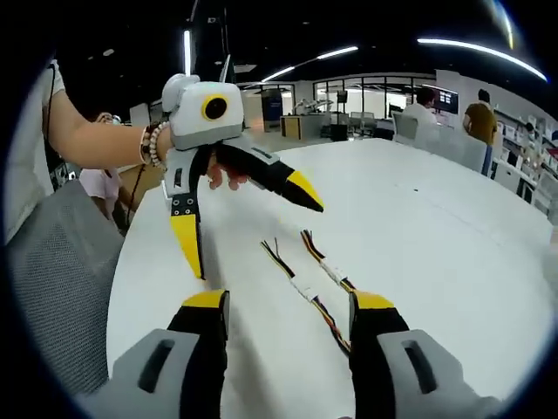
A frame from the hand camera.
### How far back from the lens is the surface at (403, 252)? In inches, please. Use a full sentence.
The camera sees the surface at (403, 252) at a depth of 7.6 inches.

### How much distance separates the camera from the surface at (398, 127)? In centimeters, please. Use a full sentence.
The range from the camera to the surface at (398, 127) is 171.9 centimeters.

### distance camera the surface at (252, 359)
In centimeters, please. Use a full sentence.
Seen from the camera, the surface at (252, 359) lies at a depth of 11.1 centimeters.

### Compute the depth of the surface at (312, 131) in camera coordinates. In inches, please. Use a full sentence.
The range from the camera to the surface at (312, 131) is 183.4 inches.

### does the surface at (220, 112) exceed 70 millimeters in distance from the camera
Yes

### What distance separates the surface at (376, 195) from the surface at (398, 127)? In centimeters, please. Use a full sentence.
A string stretched from the surface at (376, 195) to the surface at (398, 127) would measure 206.0 centimeters.

